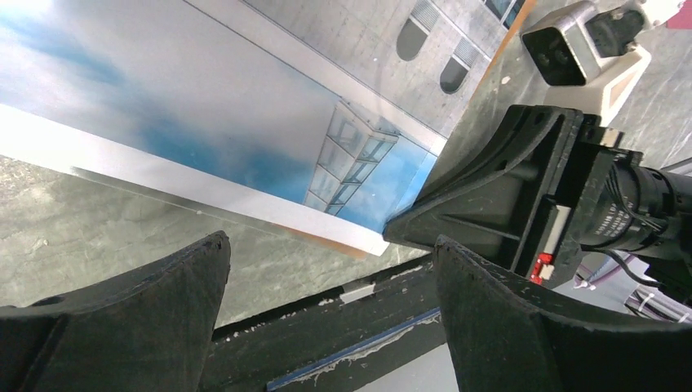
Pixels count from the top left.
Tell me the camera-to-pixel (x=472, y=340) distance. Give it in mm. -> 102
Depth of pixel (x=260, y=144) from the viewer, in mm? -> 169
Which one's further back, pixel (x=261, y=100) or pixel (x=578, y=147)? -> pixel (x=578, y=147)
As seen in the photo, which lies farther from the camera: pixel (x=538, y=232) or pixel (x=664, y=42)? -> pixel (x=664, y=42)
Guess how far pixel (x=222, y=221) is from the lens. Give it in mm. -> 182
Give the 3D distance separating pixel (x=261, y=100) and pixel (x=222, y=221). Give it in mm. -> 66
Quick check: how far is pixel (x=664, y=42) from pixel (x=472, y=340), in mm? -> 395
